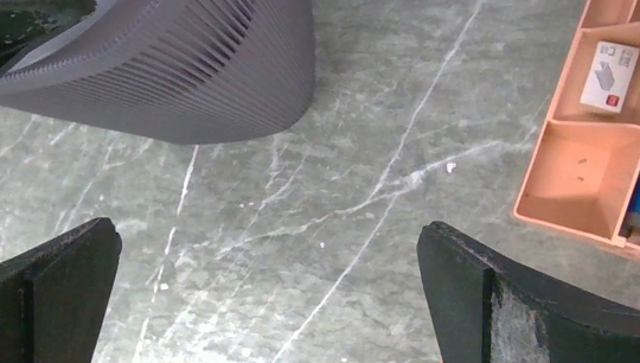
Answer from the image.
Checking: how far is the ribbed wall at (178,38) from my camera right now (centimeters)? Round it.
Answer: roughly 27 cm
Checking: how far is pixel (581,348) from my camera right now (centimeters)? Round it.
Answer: roughly 7 cm
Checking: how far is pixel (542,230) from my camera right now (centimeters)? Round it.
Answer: roughly 46 cm
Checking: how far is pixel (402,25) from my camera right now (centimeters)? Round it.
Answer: roughly 51 cm
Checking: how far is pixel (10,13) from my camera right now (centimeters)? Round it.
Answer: roughly 15 cm
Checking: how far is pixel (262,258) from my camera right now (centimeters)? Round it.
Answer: roughly 52 cm
